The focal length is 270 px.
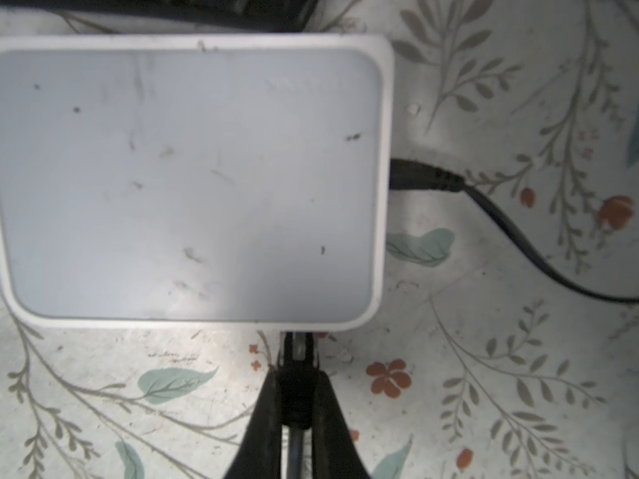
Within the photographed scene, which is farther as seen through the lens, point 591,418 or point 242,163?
point 591,418

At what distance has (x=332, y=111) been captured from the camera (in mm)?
71

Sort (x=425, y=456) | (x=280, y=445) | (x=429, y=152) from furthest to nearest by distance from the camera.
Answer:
(x=425, y=456) > (x=429, y=152) > (x=280, y=445)

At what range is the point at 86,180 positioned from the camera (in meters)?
0.070

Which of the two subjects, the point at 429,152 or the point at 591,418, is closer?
the point at 429,152

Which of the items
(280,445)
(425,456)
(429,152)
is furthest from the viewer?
(425,456)

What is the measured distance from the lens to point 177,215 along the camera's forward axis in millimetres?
73

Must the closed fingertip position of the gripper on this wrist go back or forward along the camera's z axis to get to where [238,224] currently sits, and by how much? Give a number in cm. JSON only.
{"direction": "back", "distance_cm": 2.1}

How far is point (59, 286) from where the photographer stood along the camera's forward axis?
7.6 centimetres

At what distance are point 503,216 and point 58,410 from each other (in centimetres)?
18.3

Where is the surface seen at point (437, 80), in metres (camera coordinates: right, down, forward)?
(0.036, -0.047, 0.086)

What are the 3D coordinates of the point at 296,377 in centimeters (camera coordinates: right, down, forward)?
(-0.8, 4.0, 8.5)

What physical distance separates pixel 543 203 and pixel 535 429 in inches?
3.34

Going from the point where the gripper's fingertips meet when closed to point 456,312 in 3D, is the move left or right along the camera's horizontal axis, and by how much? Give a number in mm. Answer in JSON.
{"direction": "right", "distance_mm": 58}

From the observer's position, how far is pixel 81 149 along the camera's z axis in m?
0.068

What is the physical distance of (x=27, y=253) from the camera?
0.242 feet

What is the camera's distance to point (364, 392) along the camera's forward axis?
0.108 m

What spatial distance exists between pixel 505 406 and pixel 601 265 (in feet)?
0.195

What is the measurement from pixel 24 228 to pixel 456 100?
5.37 inches

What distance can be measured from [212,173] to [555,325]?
12.9cm

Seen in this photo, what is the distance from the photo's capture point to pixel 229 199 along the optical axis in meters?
0.073

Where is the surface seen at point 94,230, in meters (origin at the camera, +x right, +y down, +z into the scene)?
(-0.066, -0.002, 0.073)

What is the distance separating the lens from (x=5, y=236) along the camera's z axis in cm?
7.3

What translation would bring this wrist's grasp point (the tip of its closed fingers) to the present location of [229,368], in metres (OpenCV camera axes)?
(-0.026, -0.002, 0.007)

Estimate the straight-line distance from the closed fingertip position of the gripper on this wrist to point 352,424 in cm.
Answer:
3.4

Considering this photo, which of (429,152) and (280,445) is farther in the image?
(429,152)

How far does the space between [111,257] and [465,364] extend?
127mm
